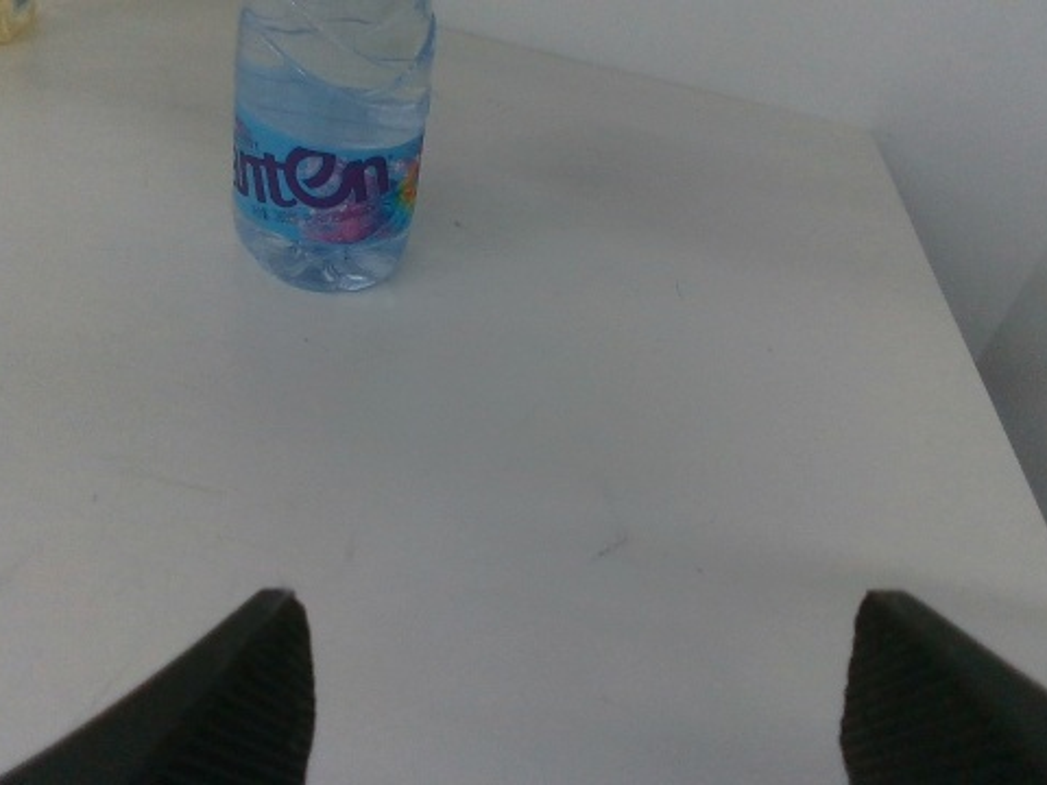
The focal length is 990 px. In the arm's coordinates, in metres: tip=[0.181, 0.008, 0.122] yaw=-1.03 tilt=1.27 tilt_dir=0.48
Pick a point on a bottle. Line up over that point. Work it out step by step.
Bottle: pixel (332, 66)
Spot straight below the gripper: below the image
Offset right in the image ≈ -0.069 m
Offset up in the image ≈ 0.243 m
Image right, in the arm's axes = (cos(yaw), sin(yaw)) = (cos(-1.03), sin(-1.03)) = (0.515, -0.857)
Image up, in the arm's axes = (-sin(yaw), cos(yaw)) = (0.857, 0.515)
Move = offset right * image right + offset up * image up = -0.069 * (0.515, -0.857) + 0.243 * (0.857, 0.515) = (0.173, 0.184) m
Goal = tip + move = (0.181, 0.008) + (0.173, 0.184) = (0.354, 0.192) m
Distance to move = sqrt(0.173^2 + 0.184^2) = 0.253 m
Lined up before moving (within 0.02 m)? 0.253 >= 0.02, so no
